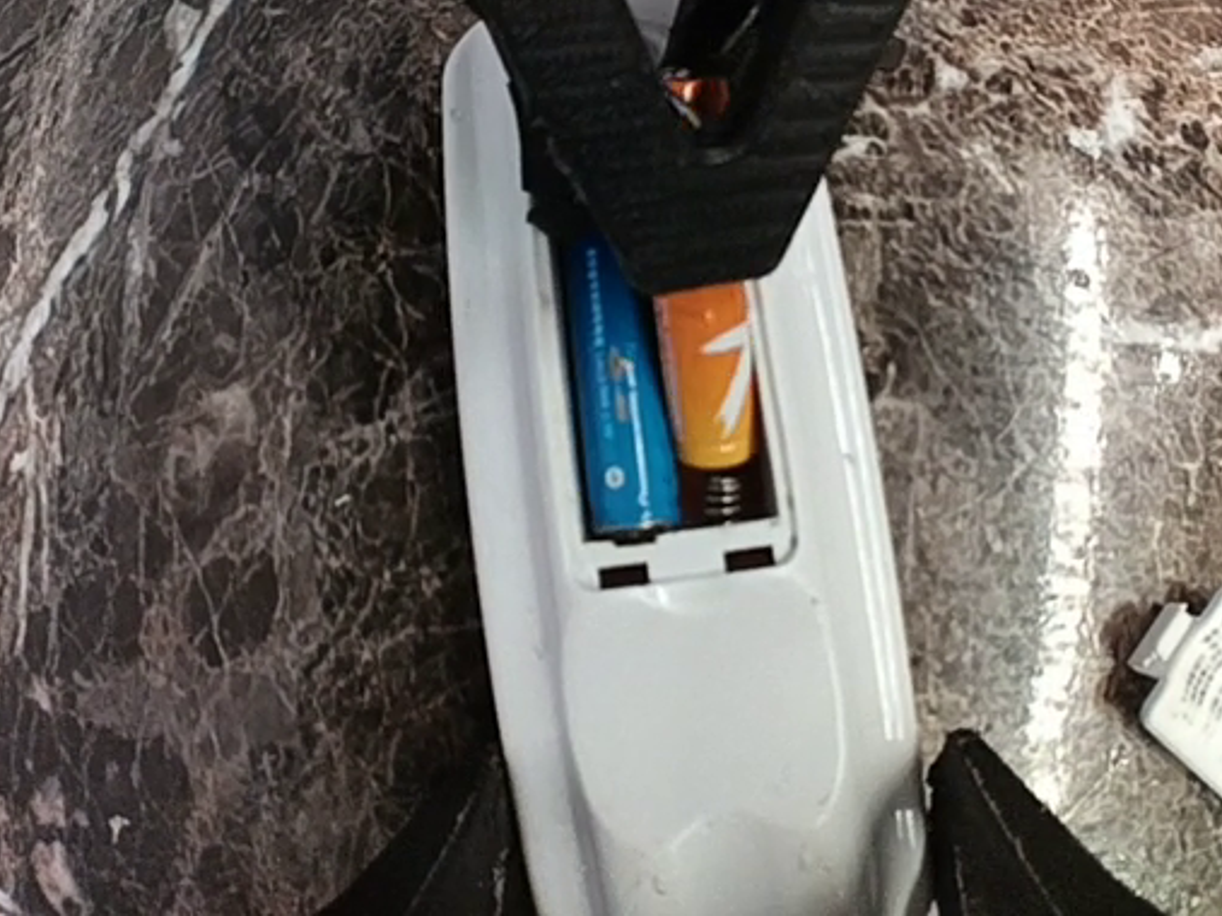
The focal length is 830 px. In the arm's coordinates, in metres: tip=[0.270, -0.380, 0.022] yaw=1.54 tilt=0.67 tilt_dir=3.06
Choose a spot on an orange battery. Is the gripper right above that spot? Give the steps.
Orange battery: at (707, 324)
Spot straight below the gripper: (730, 779)
Offset right in the picture ≈ -0.003 m
Offset up in the picture ≈ 0.053 m
Picture right, in the arm's axes = (cos(yaw), sin(yaw)) = (cos(1.54), sin(1.54)) = (0.031, 1.000)
Picture up, in the arm's axes = (-sin(yaw), cos(yaw)) = (-1.000, 0.031)
Move = offset right × picture right + offset up × picture up = -0.003 × (0.031, 1.000) + 0.053 × (-1.000, 0.031) = (-0.053, -0.001) m
New position = tip + move = (0.270, -0.380) + (-0.053, -0.001) = (0.217, -0.381) m
Length of the move = √((-0.053)² + (-0.001)²) = 0.053 m
Lined up (within 0.02 m)? 0.053 ≥ 0.02, so no
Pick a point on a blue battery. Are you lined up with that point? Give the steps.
Blue battery: at (620, 398)
Spot straight below the gripper: (730, 779)
Offset right in the picture ≈ -0.012 m
Offset up in the picture ≈ 0.046 m
Picture right, in the arm's axes = (cos(yaw), sin(yaw)) = (cos(1.54), sin(1.54)) = (0.031, 1.000)
Picture up, in the arm's axes = (-sin(yaw), cos(yaw)) = (-1.000, 0.031)
Move = offset right × picture right + offset up × picture up = -0.012 × (0.031, 1.000) + 0.046 × (-1.000, 0.031) = (-0.046, -0.011) m
New position = tip + move = (0.270, -0.380) + (-0.046, -0.011) = (0.224, -0.391) m
Length of the move = √((-0.046)² + (-0.011)²) = 0.047 m
Lined up (within 0.02 m)? 0.047 ≥ 0.02, so no
